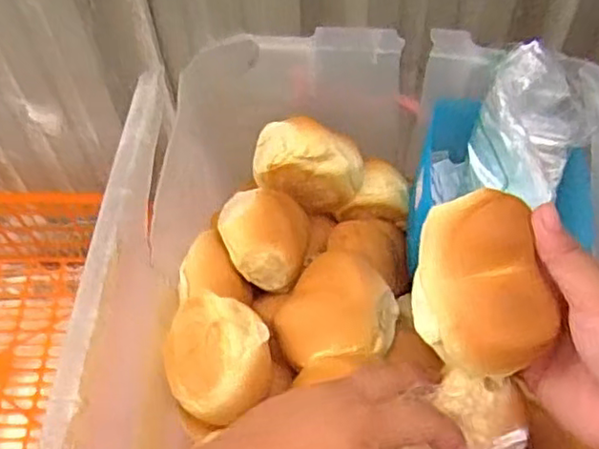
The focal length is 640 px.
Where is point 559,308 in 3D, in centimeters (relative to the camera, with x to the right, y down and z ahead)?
(12.3, 4.0, 30.4)

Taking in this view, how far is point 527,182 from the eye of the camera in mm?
423

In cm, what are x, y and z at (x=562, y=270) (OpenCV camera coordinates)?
(12.1, 2.1, 29.7)

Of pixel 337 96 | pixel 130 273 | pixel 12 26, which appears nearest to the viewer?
pixel 130 273

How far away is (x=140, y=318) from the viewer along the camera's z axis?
0.418m

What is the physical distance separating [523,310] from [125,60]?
0.509 metres

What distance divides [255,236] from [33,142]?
0.418 m

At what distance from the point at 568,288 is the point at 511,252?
0.030m

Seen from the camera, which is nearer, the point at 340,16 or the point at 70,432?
the point at 70,432

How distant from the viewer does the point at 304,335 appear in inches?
16.56

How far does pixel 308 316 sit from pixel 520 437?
7.51 inches

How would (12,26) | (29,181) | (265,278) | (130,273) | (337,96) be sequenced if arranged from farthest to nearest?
(29,181)
(12,26)
(337,96)
(265,278)
(130,273)

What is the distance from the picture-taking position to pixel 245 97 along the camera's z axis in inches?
20.09

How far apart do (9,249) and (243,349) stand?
0.519m

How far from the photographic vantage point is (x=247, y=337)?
0.405 meters

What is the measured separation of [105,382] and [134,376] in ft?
0.118

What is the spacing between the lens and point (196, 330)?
0.419 m

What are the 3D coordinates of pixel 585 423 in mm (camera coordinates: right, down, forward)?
(130, 91, 294)

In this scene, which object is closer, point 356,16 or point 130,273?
point 130,273

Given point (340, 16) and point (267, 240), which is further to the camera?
point (340, 16)

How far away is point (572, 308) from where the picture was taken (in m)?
0.295

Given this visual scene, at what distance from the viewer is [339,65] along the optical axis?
503mm

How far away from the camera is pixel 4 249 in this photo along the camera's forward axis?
80.8cm
